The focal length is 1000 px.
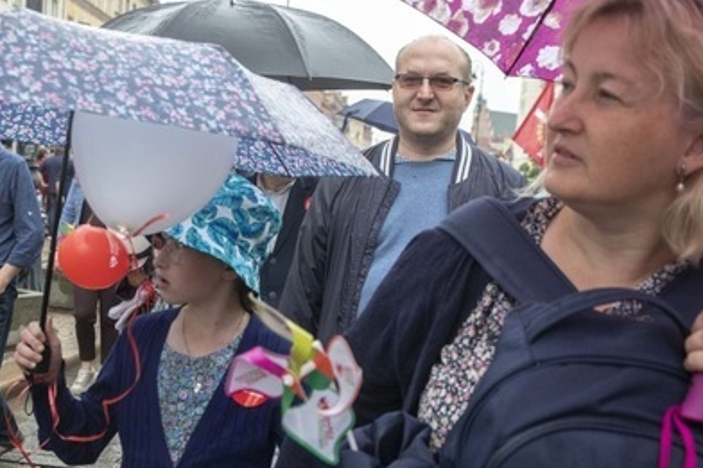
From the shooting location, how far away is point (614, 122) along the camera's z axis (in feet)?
4.73

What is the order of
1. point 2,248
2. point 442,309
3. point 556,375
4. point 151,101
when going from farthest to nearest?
point 2,248 → point 151,101 → point 442,309 → point 556,375

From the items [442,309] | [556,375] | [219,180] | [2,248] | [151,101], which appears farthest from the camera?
[2,248]

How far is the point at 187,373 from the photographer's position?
243 cm

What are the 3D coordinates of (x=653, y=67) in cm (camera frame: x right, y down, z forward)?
(42, -23, 144)

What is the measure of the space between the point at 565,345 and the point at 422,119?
2.76 meters

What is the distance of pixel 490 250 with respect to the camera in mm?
1514

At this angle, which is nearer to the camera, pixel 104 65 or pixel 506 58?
pixel 104 65

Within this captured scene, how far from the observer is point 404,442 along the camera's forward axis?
143 centimetres

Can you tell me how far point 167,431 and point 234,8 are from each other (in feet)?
12.6

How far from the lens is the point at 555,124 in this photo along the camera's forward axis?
1503mm

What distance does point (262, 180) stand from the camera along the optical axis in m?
6.31

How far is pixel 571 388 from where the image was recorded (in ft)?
4.16

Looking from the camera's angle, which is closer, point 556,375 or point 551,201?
point 556,375

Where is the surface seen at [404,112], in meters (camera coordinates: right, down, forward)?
(0.21, -0.48, 4.03)

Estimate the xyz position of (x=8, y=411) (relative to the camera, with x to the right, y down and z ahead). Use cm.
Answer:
(-84, 43, 239)

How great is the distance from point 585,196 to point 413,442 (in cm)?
43

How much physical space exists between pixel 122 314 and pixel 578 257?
1.36 m

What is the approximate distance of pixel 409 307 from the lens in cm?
158

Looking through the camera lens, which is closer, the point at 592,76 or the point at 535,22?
the point at 592,76

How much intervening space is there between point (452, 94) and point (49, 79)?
94.4 inches

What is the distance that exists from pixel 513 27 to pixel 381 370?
111cm

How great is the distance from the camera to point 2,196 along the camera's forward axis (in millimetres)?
5416
